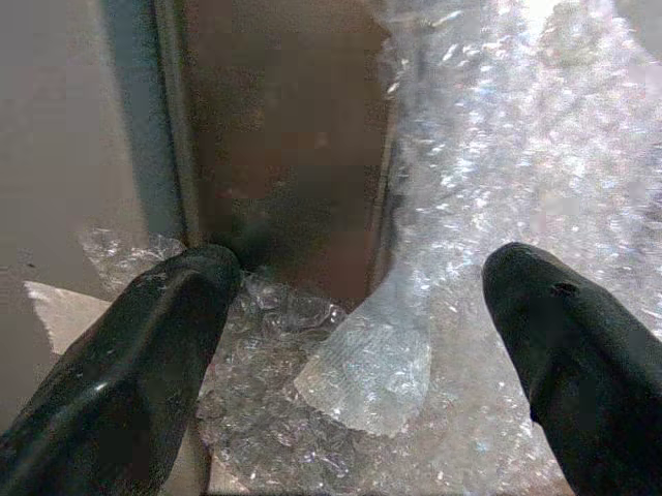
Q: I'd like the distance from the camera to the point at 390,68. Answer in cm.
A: 8.0
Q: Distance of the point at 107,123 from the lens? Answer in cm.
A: 8.5
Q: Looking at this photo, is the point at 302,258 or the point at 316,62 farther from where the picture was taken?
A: point at 302,258
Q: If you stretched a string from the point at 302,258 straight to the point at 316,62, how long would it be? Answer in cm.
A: 4.6
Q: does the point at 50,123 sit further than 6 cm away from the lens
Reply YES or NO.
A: YES
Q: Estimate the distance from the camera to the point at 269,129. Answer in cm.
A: 9.1
